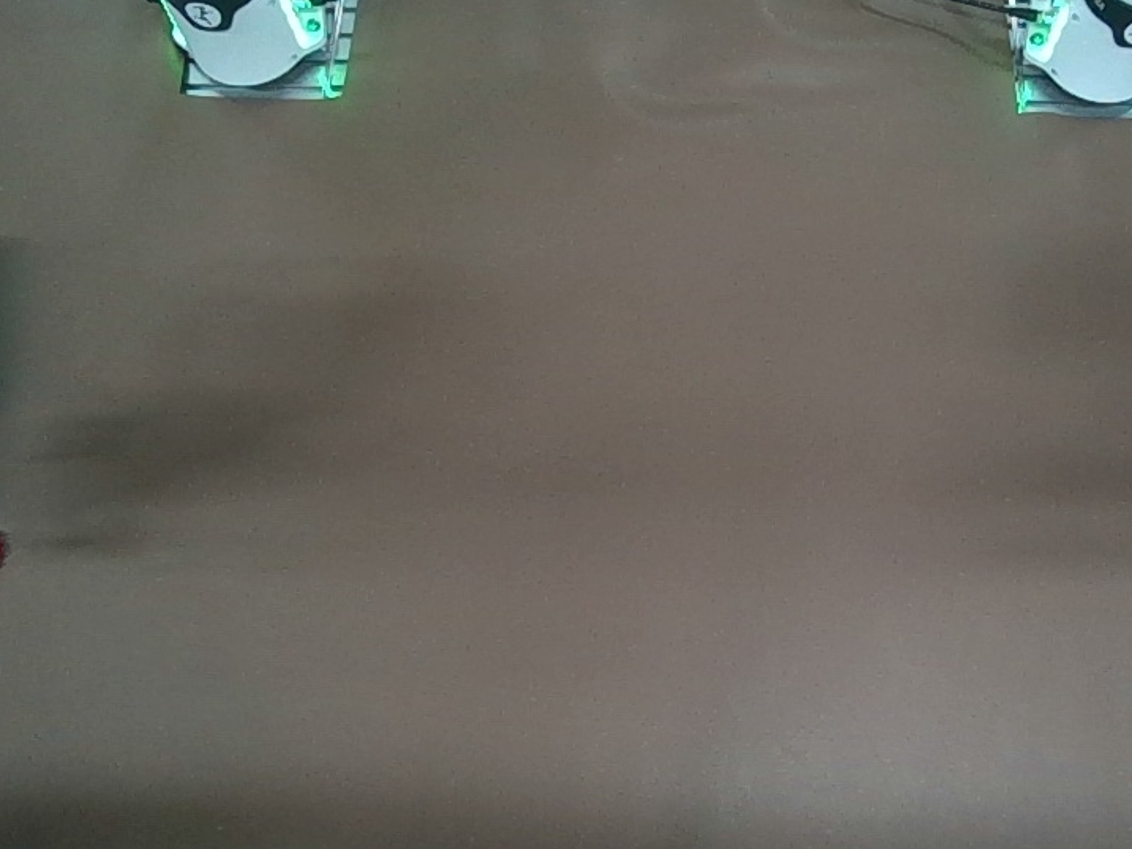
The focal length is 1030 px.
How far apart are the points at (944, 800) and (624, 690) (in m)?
0.328
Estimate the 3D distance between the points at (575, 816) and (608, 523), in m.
0.293
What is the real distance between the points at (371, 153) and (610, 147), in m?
0.284
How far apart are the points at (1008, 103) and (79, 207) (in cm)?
110.7
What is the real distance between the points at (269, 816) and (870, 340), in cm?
78.7
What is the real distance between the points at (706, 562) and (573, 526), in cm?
14.4
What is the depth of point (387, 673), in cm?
103.1
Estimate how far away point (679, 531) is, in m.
1.076
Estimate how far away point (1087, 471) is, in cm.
109.8
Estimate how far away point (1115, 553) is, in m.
1.070
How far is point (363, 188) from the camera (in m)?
1.206
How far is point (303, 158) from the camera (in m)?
1.225
